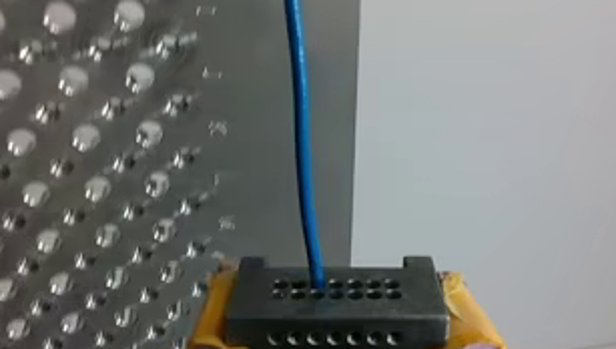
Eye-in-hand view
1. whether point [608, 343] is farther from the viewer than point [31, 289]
Yep
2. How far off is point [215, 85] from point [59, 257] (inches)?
3.5
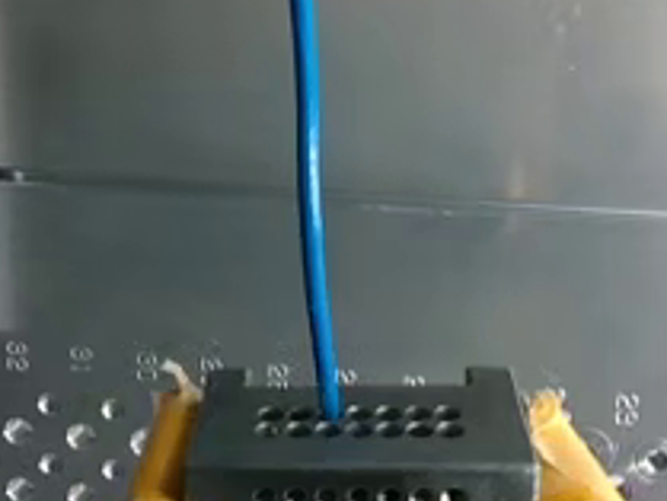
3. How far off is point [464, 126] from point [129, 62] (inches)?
3.7
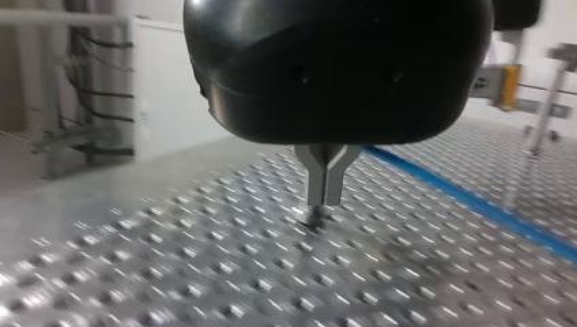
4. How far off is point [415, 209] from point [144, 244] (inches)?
6.6
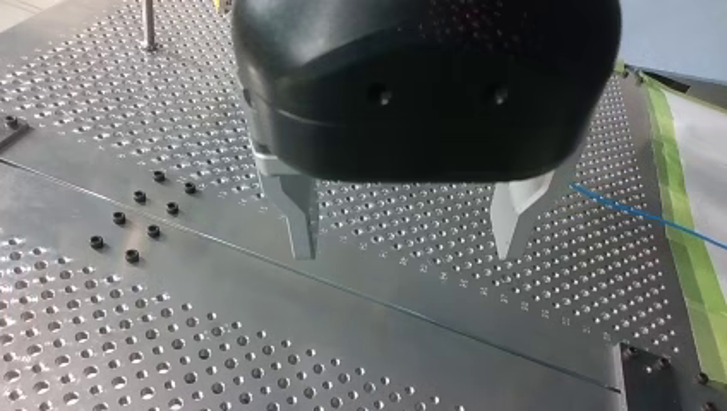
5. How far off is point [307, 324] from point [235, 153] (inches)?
8.3
